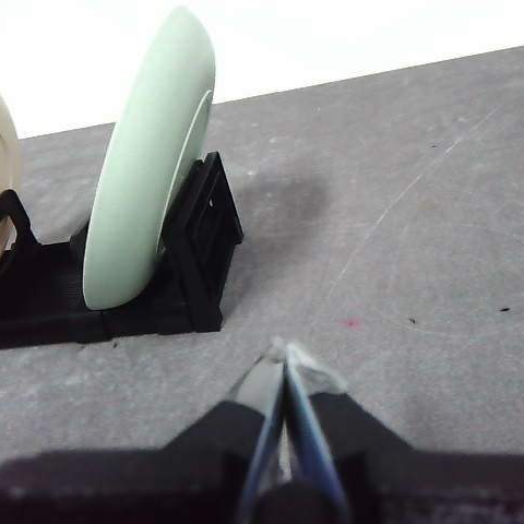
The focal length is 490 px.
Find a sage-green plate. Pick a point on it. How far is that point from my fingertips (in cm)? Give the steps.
Where the fingertips would meet: at (285, 355), depth: about 13.4 cm
Sage-green plate: at (157, 139), depth: about 24.3 cm
Ahead = object depth - fingertip depth = 24.3 - 13.4 = 10.9 cm
Right of the fingertips: about -6.3 cm
Down from the fingertips: about -8.6 cm
Straight-line distance = sqrt(ahead^2 + right^2 + down^2) = sqrt(10.9^2 + (-6.3)^2 + (-8.6)^2) = 15.2 cm
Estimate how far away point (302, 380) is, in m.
0.105
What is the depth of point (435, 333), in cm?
28.4
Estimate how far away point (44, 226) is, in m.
0.509
